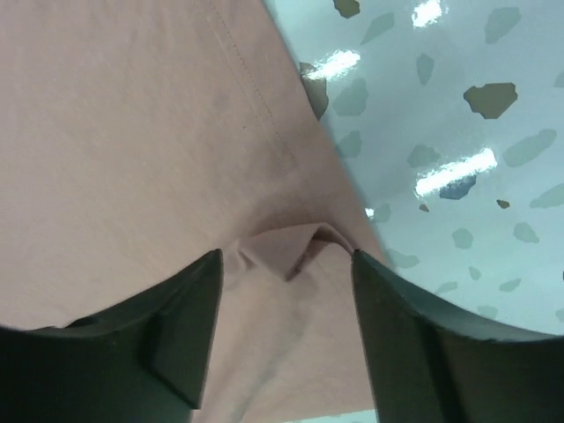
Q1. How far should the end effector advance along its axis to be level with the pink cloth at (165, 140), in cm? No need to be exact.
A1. 7 centimeters ahead.

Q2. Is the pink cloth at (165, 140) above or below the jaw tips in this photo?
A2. In the photo, the pink cloth at (165, 140) is above the jaw tips.

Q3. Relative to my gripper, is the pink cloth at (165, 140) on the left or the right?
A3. Left, judging by the image.

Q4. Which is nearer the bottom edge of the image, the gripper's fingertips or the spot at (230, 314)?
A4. The spot at (230, 314) is nearer the bottom of the image than the gripper's fingertips.

